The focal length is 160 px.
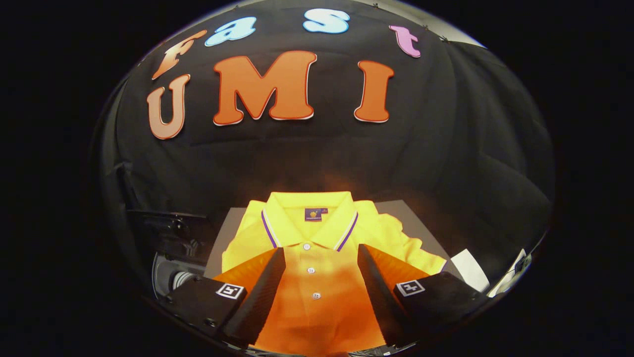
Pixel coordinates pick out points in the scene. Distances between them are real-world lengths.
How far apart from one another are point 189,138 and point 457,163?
1.366 m

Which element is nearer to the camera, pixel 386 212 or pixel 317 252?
pixel 317 252

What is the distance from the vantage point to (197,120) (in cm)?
45.4

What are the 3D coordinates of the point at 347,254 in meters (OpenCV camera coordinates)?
(0.038, 0.112, 0.209)

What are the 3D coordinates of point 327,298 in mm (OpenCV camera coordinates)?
(7, 152, 145)

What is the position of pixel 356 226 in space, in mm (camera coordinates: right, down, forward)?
(60, 81, 264)

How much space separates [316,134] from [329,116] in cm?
9.3

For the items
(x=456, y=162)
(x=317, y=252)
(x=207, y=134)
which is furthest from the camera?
(x=456, y=162)

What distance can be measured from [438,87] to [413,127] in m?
0.344

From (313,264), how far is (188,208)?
903 millimetres

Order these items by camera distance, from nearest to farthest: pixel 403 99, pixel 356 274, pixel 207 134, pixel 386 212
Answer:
pixel 356 274, pixel 386 212, pixel 207 134, pixel 403 99

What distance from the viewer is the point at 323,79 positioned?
472mm

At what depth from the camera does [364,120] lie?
1.948 feet

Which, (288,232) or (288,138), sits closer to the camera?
(288,232)

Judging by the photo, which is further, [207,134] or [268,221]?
[207,134]

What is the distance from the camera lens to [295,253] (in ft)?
0.669

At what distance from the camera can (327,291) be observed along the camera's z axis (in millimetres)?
154

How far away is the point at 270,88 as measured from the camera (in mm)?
458

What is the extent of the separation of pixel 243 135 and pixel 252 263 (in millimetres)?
570

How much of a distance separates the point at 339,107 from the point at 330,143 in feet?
0.552

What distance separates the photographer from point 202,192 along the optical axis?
645 millimetres

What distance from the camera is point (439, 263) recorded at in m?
0.172

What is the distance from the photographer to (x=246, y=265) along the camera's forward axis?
0.106 m
